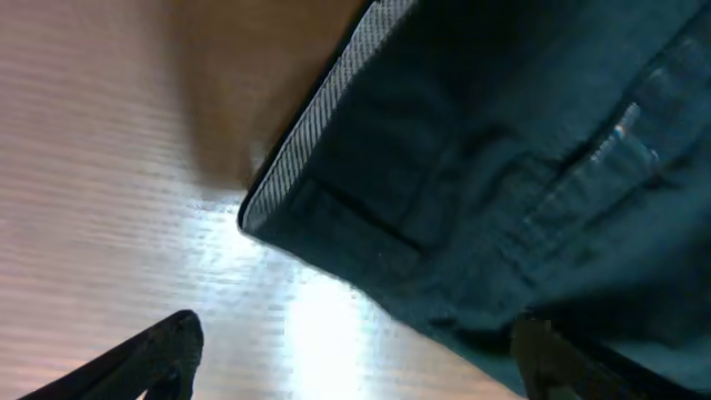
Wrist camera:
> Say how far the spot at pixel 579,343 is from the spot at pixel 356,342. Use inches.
4.5 inches
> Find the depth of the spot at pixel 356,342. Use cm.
17.1 centimeters
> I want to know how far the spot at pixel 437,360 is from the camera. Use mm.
184 millimeters
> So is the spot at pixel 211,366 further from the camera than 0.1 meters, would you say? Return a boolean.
true
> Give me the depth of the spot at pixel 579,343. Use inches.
3.0 inches
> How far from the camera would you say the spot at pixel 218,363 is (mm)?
163 millimeters
